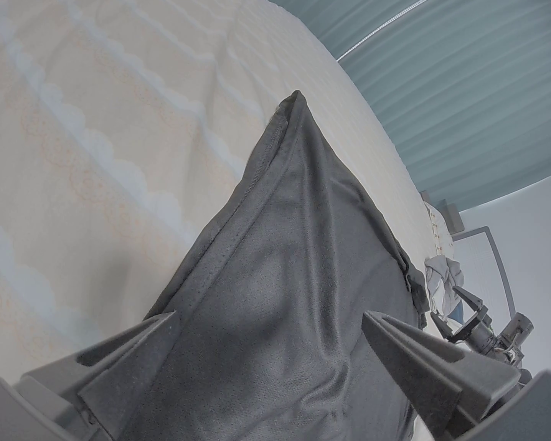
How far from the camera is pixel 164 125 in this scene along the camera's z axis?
0.121 meters

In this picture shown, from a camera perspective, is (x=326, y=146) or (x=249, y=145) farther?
(x=326, y=146)

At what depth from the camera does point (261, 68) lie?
25.3cm

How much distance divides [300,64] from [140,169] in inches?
18.02

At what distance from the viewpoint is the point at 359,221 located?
28.0 centimetres

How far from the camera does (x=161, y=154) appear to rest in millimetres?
114

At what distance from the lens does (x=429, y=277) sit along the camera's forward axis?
602 millimetres

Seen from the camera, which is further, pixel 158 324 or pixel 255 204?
pixel 255 204

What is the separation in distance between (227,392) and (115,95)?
8.18 inches

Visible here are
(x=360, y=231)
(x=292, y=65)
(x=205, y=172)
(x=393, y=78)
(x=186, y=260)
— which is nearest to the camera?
(x=186, y=260)

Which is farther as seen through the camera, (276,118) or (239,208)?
(276,118)

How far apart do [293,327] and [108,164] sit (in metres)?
0.166

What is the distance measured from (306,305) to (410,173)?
1.888m

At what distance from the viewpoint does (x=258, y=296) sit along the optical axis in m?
0.130

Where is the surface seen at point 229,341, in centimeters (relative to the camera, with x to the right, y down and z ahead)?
(-2.7, 7.3, 10.7)

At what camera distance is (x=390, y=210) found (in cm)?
46.2

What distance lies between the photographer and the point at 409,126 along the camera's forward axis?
1279 millimetres

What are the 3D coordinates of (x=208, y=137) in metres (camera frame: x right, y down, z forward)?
(-0.053, -0.067, 0.147)

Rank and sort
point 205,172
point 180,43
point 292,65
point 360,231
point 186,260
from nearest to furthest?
point 186,260
point 205,172
point 180,43
point 360,231
point 292,65

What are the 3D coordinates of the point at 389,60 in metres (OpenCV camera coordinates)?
(0.783, -1.082, 1.016)

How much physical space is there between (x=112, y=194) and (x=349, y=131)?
477 mm

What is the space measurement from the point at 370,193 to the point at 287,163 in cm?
25.7

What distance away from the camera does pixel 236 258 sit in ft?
0.426
